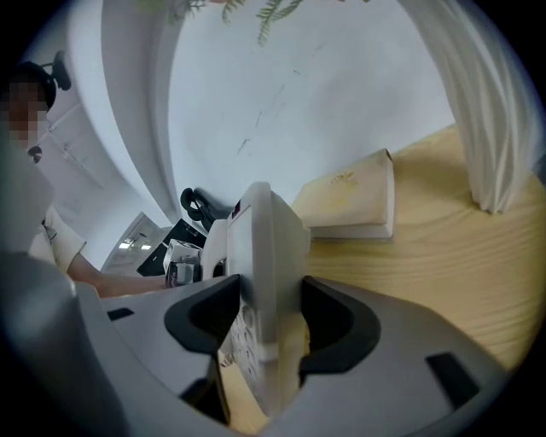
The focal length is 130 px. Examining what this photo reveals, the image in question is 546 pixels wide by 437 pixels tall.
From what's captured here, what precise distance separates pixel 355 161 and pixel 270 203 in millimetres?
261

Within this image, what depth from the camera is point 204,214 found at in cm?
59.0

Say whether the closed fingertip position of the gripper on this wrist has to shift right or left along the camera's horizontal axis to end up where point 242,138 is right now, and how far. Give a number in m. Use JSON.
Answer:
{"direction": "left", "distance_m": 0.078}

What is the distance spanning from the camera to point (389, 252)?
4.79 inches

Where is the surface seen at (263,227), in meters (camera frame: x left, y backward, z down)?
(0.006, -0.085, 0.008)

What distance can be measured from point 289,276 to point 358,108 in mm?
282

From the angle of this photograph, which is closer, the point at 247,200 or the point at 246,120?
the point at 247,200

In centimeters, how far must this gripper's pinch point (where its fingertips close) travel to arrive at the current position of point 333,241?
14.7

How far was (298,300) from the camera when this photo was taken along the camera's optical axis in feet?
0.277

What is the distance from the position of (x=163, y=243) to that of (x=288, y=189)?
61.09 inches

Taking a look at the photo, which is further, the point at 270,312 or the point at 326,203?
the point at 326,203

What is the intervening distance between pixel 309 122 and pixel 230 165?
0.310 m

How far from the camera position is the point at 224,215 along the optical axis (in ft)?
2.802

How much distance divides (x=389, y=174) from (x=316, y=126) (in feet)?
0.561

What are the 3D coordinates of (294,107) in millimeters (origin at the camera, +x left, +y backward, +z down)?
(-45, -214, -220)

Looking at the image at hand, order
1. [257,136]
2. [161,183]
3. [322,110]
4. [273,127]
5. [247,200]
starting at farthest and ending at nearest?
[161,183] > [257,136] > [273,127] > [322,110] > [247,200]

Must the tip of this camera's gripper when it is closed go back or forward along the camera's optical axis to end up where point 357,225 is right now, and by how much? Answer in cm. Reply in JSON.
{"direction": "forward", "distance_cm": 3.6}

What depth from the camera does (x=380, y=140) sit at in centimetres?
18.3

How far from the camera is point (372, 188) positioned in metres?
0.146

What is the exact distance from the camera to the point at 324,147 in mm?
254

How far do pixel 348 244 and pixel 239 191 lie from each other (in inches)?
18.75

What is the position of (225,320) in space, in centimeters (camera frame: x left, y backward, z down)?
(3.2, -7.0, 7.1)

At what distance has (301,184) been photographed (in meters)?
0.367

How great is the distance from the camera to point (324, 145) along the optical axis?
0.250 m

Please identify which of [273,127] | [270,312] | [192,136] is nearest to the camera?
[270,312]

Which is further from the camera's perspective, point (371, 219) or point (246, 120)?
point (246, 120)

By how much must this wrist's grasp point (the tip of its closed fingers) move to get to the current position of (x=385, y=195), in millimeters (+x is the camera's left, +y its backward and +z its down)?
(-141, -18, -78)
